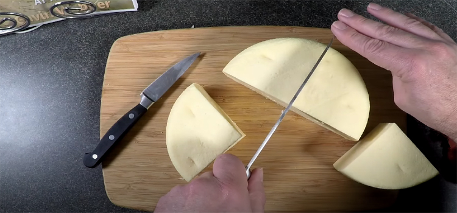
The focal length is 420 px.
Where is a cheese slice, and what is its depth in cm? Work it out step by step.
Pixel: (320, 91)
Endpoints: (240, 52), (368, 112)
Apparent size = sqrt((368 - 240)^2 + (112 - 52)^2) = 141 px
True size ≈ 17.5 cm
Depth = focal length * true size / apparent size = 420 * 17.5 / 141 = 52.1 cm
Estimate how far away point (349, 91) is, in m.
0.511
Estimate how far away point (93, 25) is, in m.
0.619
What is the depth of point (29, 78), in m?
0.610
